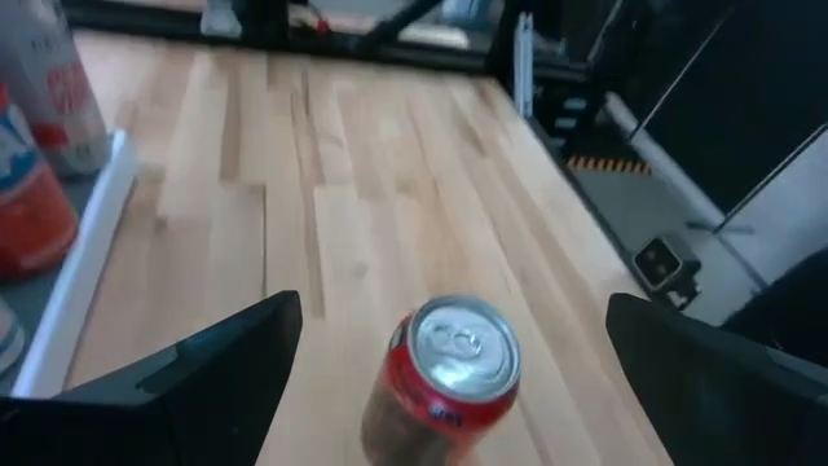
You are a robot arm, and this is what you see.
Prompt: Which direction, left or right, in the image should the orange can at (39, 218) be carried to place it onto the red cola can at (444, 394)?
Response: right

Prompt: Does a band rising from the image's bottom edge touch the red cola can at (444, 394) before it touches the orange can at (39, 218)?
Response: yes

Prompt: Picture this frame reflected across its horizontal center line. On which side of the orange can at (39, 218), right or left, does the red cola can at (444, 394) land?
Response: right

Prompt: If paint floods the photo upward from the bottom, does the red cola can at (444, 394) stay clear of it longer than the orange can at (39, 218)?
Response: no

